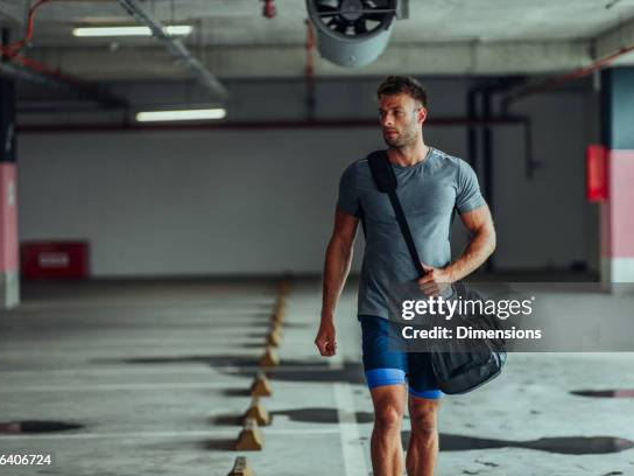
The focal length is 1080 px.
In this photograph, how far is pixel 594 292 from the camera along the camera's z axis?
1725 cm

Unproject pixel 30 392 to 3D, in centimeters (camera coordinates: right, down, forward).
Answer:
(-229, 124, 867)

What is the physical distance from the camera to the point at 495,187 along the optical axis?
73.4 ft

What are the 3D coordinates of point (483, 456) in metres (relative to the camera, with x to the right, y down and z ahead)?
(0.92, 1.22, 6.02)

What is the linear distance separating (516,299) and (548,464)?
182cm

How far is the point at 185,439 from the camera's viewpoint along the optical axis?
6.67 metres

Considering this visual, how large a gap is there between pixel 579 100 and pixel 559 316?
991cm

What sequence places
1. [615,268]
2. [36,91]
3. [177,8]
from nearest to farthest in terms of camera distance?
[177,8] < [615,268] < [36,91]

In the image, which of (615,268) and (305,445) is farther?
(615,268)

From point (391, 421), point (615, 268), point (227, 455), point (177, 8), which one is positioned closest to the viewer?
point (391, 421)

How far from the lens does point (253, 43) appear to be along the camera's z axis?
15639 mm

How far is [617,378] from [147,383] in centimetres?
389

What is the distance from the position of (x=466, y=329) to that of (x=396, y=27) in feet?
34.1

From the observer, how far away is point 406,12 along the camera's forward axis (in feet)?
24.6

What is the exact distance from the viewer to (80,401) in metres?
8.16

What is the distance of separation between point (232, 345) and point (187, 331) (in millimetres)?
1525

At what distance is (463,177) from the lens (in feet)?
14.0

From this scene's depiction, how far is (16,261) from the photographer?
16984 millimetres

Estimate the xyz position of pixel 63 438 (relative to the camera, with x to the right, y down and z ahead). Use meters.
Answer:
(-1.59, 1.25, 6.78)

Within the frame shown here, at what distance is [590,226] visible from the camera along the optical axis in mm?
21746

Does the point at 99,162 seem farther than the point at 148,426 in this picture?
Yes

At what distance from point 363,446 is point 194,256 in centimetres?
1644
